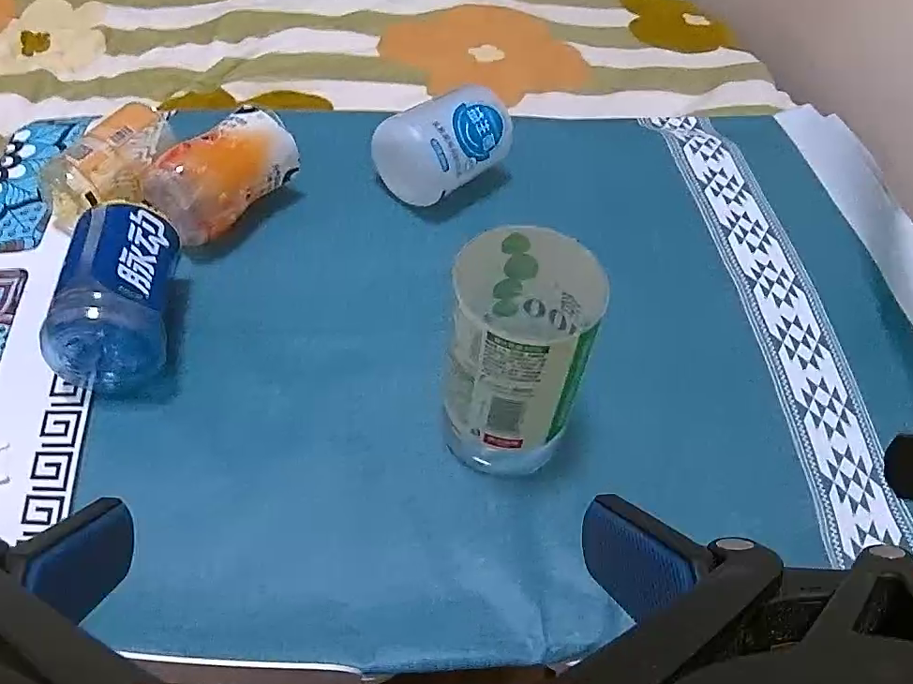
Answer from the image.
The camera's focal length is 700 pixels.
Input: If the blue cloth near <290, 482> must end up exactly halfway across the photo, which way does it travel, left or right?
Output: right
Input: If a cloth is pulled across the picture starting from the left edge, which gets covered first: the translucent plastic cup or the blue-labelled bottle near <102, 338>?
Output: the blue-labelled bottle
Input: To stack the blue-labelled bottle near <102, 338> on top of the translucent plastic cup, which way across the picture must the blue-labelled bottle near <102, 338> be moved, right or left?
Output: right
